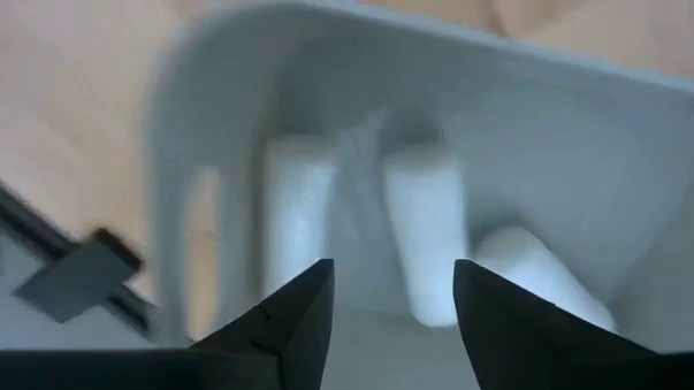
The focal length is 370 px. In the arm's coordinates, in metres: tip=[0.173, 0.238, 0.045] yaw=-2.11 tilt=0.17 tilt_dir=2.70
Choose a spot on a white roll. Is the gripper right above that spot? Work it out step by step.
White roll: pixel (422, 182)
Spot straight below the gripper: (388, 192)
Gap right in the image ~ 0.013 m
Gap up in the image ~ 0.005 m
Image right, in the arm's axes = (cos(yaw), sin(yaw)) = (cos(-2.11), sin(-2.11)) = (-0.513, -0.858)
Image up, in the arm's axes = (-sin(yaw), cos(yaw)) = (0.858, -0.513)
Move = gap right * image right + gap up * image up = 0.013 * (-0.513, -0.858) + 0.005 * (0.858, -0.513) = (-0.002, -0.014) m
Goal = tip + move = (0.173, 0.238) + (-0.002, -0.014) = (0.171, 0.224) m
Length of the move = sqrt((-0.002)**2 + (-0.014)**2) = 0.014 m
Lined up (within 0.02 m)? 0.014 < 0.02, so yes
